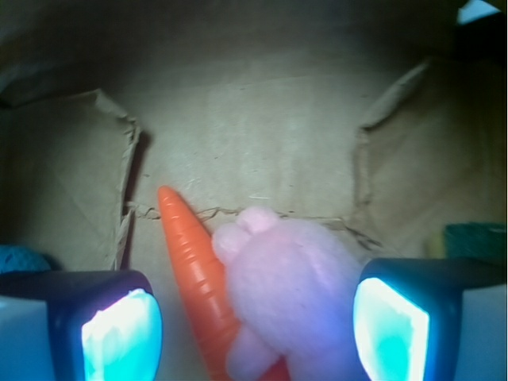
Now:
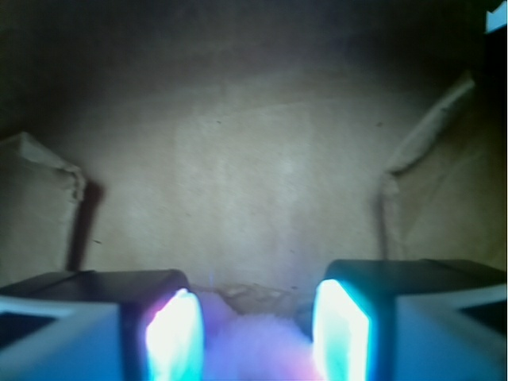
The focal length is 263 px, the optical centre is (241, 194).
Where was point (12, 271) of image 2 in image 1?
[77, 197]
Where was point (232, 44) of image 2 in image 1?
[255, 28]
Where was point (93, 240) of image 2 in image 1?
[143, 174]
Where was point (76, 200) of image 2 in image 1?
[133, 142]
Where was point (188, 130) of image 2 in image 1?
[218, 94]
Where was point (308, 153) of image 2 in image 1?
[308, 115]
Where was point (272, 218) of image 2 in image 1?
[278, 162]
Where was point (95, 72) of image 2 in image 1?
[147, 45]
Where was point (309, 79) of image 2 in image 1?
[313, 58]
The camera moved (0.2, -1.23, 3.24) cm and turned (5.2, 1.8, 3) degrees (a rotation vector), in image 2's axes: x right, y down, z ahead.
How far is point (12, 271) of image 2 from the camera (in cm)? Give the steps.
Same point in image 1: (77, 197)
Lens distortion: too large to triangulate
Depth: about 9.4 cm
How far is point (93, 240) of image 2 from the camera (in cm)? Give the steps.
Same point in image 1: (143, 174)
Lens distortion: small
Corrected for the turn = (143, 174) rotated by (-5.2, -1.8, -3) degrees = (133, 203)
Parallax in x = 133 - 93 = 40 px
Pixels from centre = 133 - 241 = -108 px
Depth = (focal length * move right - pixels from centre * move ahead) / parallax = (263 * 0.2 - (-108) * 3.24) / 40 = (52.6 - (-349.92)) / 40 = 402.52 / 40 = 10.1 cm
